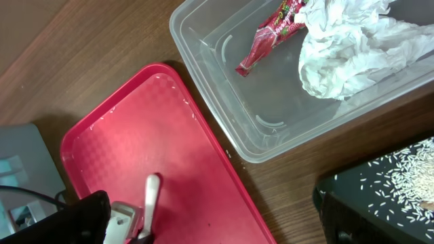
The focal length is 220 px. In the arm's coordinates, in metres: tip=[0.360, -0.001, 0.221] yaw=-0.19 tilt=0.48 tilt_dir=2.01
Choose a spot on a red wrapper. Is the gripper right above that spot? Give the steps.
Red wrapper: pixel (274, 30)
Going straight down, the gripper lands at: (256, 149)
Error right in the picture ≈ 0.014 m
Error up in the picture ≈ 0.143 m
Picture right, in the arm's axes = (cos(yaw), sin(yaw)) = (cos(-0.19), sin(-0.19)) = (0.982, -0.189)
Picture up, in the arm's axes = (-sin(yaw), cos(yaw)) = (0.189, 0.982)
Move = error right × picture right + error up × picture up = 0.014 × (0.982, -0.189) + 0.143 × (0.189, 0.982) = (0.041, 0.138) m
Target = tip + move = (0.360, -0.001) + (0.041, 0.138) = (0.401, 0.137) m
Length of the move = √(0.041² + 0.138²) = 0.144 m
Lined up (within 0.02 m)? 0.144 ≥ 0.02, so no
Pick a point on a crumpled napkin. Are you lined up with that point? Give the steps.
Crumpled napkin: pixel (346, 44)
Going straight down, the gripper lands at: (256, 149)
Error right in the picture ≈ 0.095 m
Error up in the picture ≈ 0.119 m
Picture right, in the arm's axes = (cos(yaw), sin(yaw)) = (cos(-0.19), sin(-0.19)) = (0.982, -0.189)
Picture up, in the arm's axes = (-sin(yaw), cos(yaw)) = (0.189, 0.982)
Move = error right × picture right + error up × picture up = 0.095 × (0.982, -0.189) + 0.119 × (0.189, 0.982) = (0.116, 0.099) m
Target = tip + move = (0.360, -0.001) + (0.116, 0.099) = (0.476, 0.098) m
Length of the move = √(0.116² + 0.099²) = 0.153 m
Lined up (within 0.02 m)? 0.153 ≥ 0.02, so no
